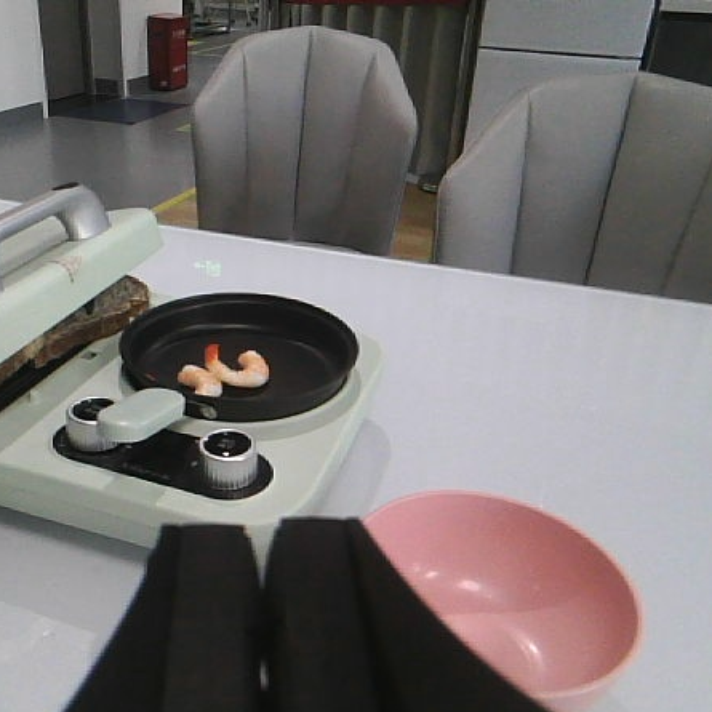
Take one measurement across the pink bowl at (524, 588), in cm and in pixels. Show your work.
Actual size ≈ 12.8 cm
Opposite edges: (417, 494), (619, 671)
Size in the image = √((619 − 417)² + (671 − 494)²) = 269 px
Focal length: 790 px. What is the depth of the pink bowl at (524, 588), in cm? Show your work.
Distance from the camera = focal length × actual size ÷ size in the image = 790 × 12.8 ÷ 269 = 37.6 cm
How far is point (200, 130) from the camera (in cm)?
171.2
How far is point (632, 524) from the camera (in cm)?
50.0
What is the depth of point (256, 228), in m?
1.855
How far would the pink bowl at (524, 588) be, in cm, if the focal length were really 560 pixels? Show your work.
Distance from the camera = focal length × actual size ÷ size in the image = 560 × 12.8 ÷ 269 = 26.6 cm
